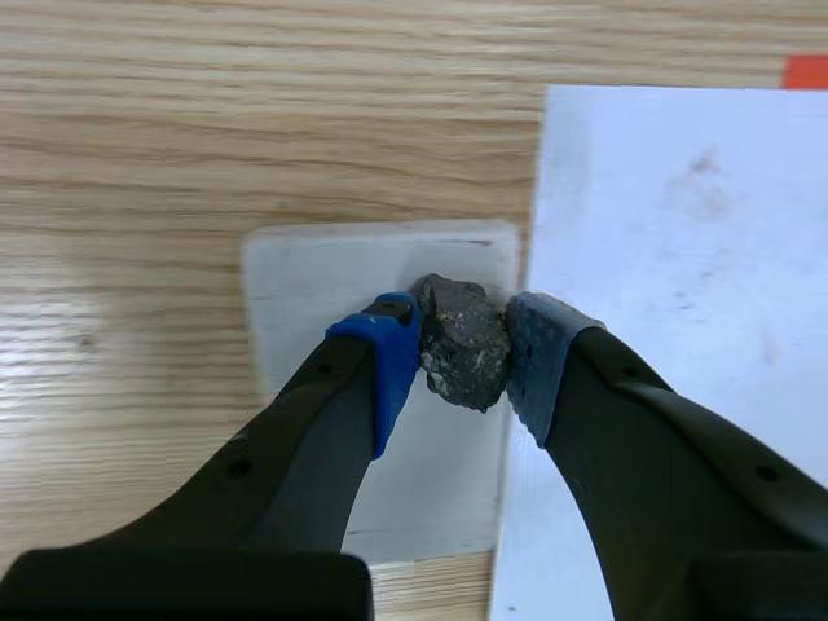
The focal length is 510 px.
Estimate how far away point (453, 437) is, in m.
0.141
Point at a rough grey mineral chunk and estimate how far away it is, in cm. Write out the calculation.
Position in the image: (463, 339)
Endpoints: (420, 346), (507, 339)
Size in the image = √((507 − 420)² + (346 − 339)²) = 87 px
Physical size ≈ 2.3 cm
Distance = focal length × physical size ÷ size in the image = 510 × 2.3 ÷ 87 = 13.5 cm
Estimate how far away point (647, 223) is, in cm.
13.1
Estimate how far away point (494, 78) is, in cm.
11.3
